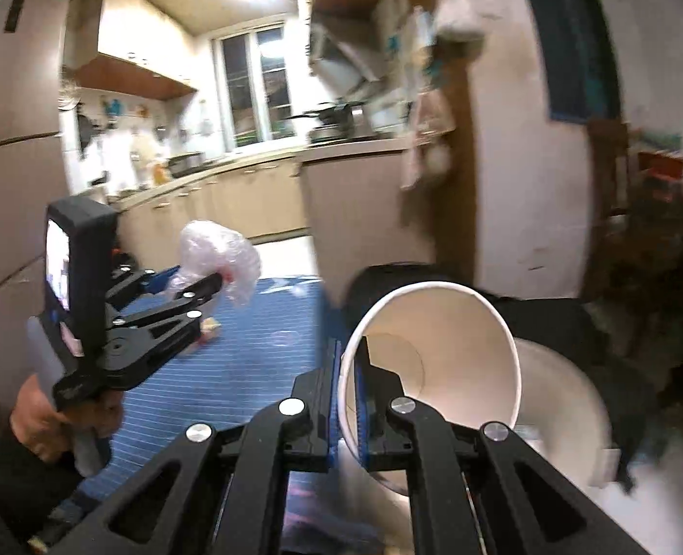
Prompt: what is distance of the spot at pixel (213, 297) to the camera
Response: 241 mm.

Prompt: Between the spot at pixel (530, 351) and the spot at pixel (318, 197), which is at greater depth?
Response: The spot at pixel (318, 197).

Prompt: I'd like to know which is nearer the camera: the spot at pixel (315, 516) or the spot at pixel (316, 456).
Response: The spot at pixel (316, 456).

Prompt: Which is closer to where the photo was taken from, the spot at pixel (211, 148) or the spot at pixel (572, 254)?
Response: The spot at pixel (572, 254).

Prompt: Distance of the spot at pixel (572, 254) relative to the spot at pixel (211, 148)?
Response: 3073 mm.

